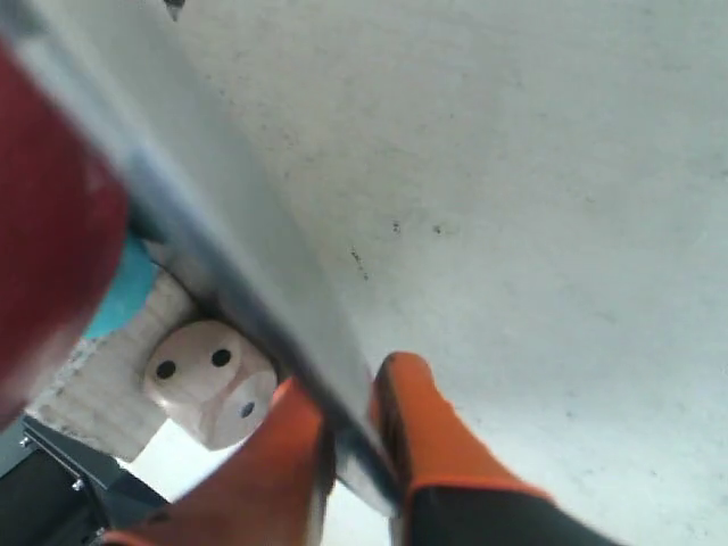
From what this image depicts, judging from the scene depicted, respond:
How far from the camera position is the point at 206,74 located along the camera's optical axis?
0.183 metres

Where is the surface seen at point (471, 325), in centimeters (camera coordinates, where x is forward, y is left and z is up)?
(17.0, -3.3, -2.3)

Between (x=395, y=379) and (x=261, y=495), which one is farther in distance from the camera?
(x=395, y=379)

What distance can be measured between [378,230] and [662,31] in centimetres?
9.1

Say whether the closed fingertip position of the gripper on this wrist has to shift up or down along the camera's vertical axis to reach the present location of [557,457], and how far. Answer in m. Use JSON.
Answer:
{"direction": "down", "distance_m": 0.033}

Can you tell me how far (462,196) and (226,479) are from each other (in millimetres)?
100

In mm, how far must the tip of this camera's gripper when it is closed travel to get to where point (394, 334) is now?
72

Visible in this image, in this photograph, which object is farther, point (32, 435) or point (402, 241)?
point (32, 435)

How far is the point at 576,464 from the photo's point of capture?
17.3cm

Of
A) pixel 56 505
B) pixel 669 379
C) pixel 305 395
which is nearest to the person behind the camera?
pixel 305 395

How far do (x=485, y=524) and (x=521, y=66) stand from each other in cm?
9.8

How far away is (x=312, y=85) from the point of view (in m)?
0.162

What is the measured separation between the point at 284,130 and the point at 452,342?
8.5cm

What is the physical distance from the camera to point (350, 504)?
0.860 ft

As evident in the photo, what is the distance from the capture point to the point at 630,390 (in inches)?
5.88

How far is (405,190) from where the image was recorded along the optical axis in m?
0.160

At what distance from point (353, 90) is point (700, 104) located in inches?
3.26

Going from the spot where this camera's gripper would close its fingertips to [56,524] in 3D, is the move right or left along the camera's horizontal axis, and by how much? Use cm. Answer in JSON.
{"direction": "left", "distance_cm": 23.5}

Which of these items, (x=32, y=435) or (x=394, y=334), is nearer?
(x=394, y=334)

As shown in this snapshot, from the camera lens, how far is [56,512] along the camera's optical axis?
1.432ft

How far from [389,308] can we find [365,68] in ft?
0.256

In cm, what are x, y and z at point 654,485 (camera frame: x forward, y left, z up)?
(16.0, -8.3, -6.7)

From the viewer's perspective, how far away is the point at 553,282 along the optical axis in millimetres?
147

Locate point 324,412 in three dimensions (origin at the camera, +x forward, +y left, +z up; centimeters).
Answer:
(9.2, 0.6, -2.7)

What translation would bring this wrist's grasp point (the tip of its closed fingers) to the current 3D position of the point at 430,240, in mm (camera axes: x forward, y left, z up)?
(43, -20, 34)

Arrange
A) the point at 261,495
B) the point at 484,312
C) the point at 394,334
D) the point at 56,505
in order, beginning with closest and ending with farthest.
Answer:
the point at 261,495, the point at 484,312, the point at 394,334, the point at 56,505

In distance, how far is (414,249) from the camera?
0.168 m
